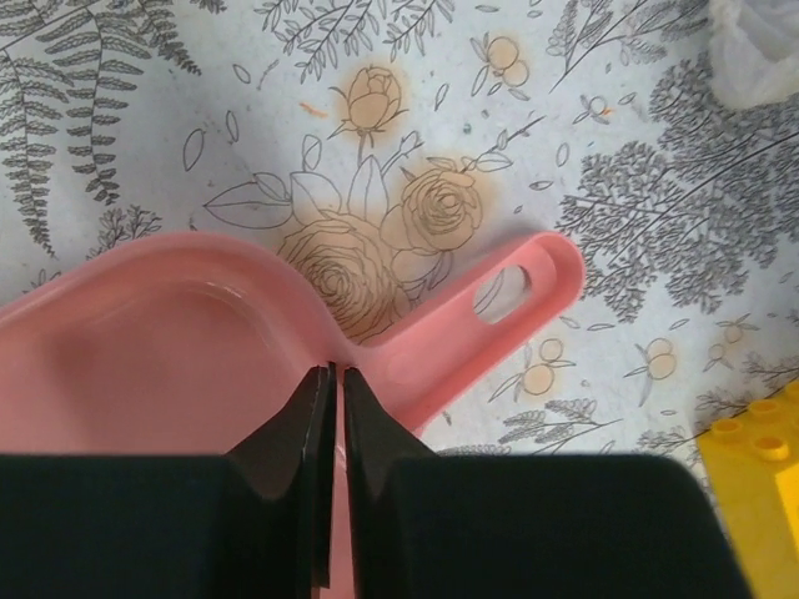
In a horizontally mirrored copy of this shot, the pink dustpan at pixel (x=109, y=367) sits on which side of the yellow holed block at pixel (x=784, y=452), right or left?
Right
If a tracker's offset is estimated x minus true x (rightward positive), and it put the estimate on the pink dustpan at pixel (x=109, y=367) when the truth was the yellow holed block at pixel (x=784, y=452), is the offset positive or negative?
Negative
